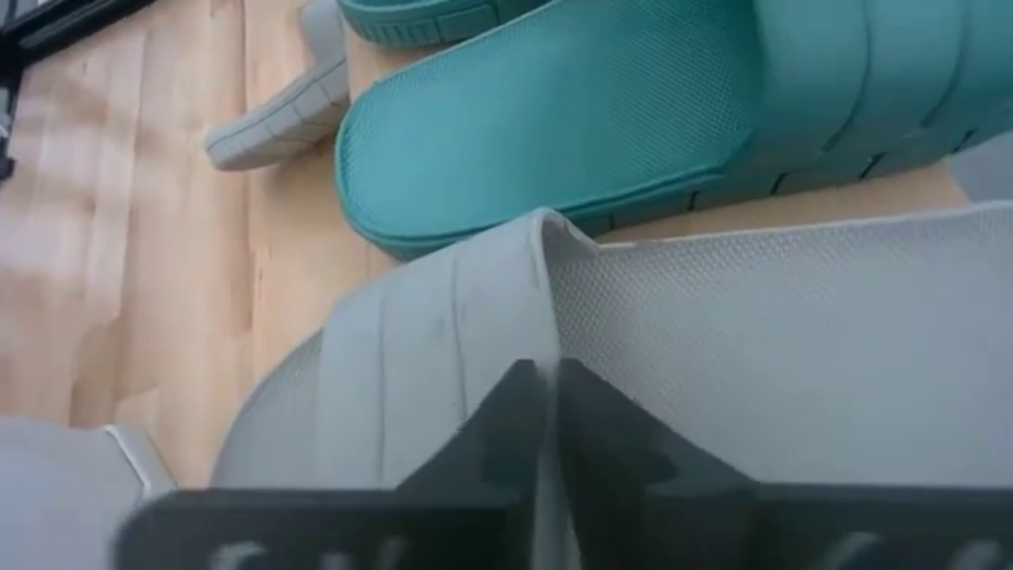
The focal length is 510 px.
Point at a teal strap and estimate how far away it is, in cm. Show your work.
Location: (814, 41)
Edge pixels: (765, 80), (858, 93)
Apparent span = sqrt((858 - 765)**2 + (93 - 80)**2) = 94 px
Real span ~ 2.4 cm
Distance = focal length * real span / apparent span = 510 * 2.4 / 94 = 13.0 cm
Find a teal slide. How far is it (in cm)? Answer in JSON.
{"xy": [627, 111], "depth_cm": 16.5}
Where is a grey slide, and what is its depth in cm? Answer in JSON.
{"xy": [279, 129], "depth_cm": 37.6}
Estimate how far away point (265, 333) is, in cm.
39.5
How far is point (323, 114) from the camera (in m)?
0.379
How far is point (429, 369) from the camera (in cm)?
12.3
